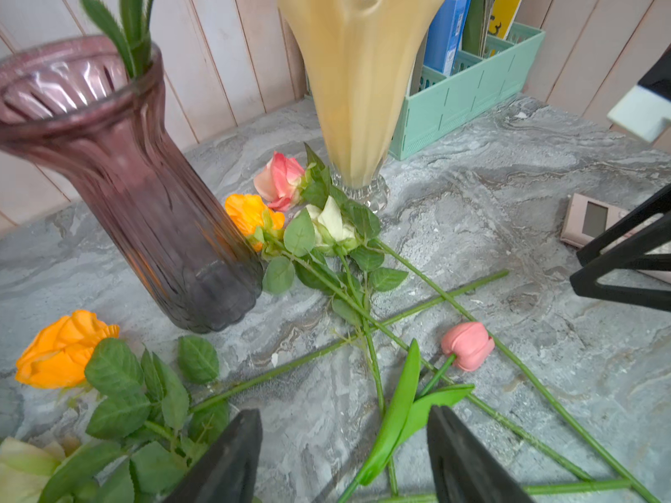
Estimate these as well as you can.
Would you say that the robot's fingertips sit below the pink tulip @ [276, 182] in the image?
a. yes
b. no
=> a. yes
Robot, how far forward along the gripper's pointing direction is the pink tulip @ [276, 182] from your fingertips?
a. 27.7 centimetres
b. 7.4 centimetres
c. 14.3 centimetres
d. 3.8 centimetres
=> a. 27.7 centimetres
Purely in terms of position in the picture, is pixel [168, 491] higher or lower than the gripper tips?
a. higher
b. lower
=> b. lower
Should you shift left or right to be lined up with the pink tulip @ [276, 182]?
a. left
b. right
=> a. left
